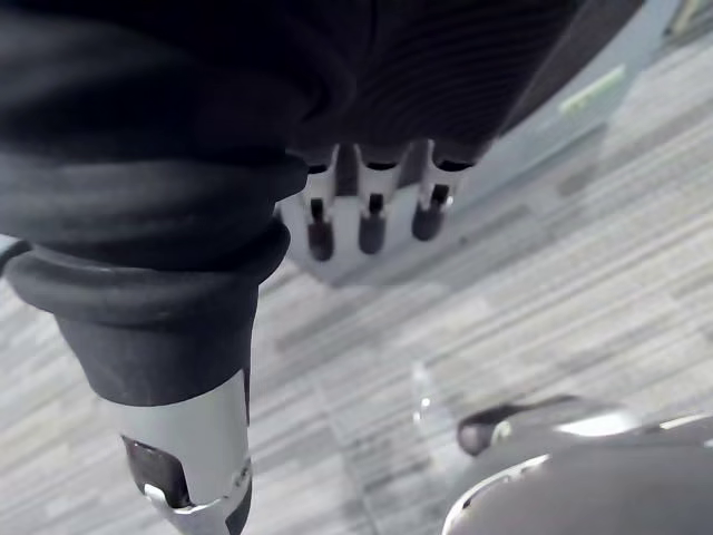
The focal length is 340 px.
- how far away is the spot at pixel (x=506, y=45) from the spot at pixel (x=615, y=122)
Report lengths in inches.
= 27.0
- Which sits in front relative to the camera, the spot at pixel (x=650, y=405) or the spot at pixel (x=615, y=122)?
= spot at pixel (x=650, y=405)
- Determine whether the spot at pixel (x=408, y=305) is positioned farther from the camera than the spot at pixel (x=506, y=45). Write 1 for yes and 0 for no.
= 1
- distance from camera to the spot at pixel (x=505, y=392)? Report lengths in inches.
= 21.1
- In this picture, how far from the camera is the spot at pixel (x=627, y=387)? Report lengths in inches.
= 19.5
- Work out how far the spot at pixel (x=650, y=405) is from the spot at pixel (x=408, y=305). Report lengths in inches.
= 14.7
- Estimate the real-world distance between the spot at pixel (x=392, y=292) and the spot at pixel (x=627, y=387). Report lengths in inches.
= 14.7
